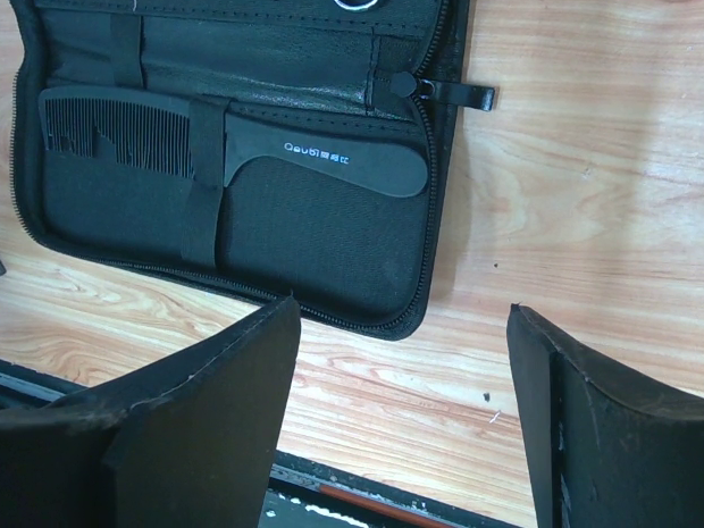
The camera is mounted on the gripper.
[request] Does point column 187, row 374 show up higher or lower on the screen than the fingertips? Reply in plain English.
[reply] Point column 187, row 374 is lower in the photo.
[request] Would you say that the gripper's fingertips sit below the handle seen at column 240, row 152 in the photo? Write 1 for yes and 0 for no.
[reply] 1.
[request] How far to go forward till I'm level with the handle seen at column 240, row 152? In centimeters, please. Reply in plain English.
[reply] Close to 8.7 cm.
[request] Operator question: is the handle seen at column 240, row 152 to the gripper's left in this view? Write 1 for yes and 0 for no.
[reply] 1
